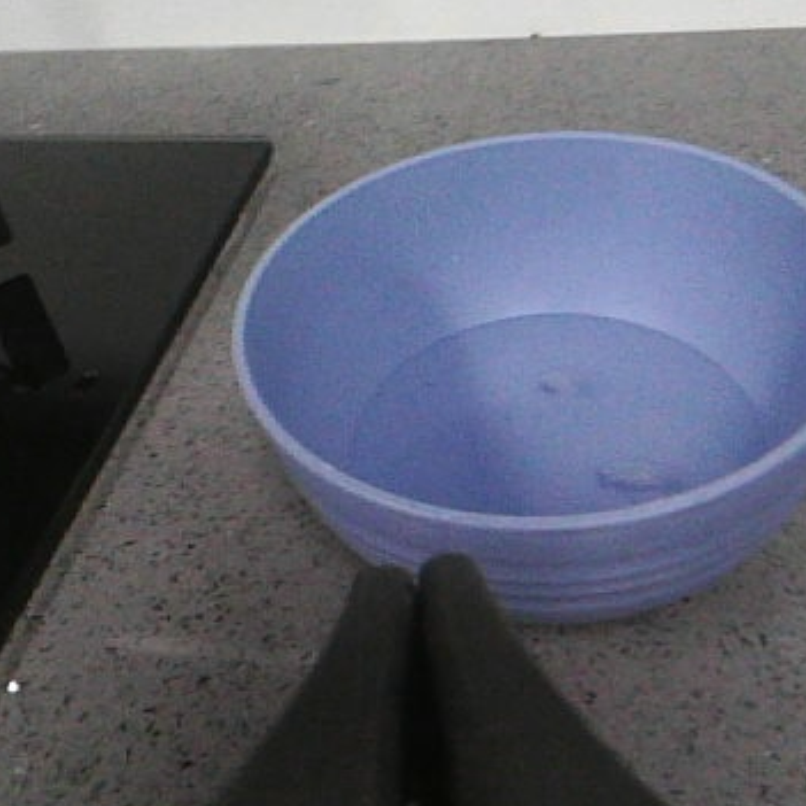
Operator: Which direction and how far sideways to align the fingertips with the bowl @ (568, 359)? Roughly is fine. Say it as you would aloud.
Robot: forty-six millimetres right
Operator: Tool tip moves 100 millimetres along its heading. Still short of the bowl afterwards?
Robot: yes
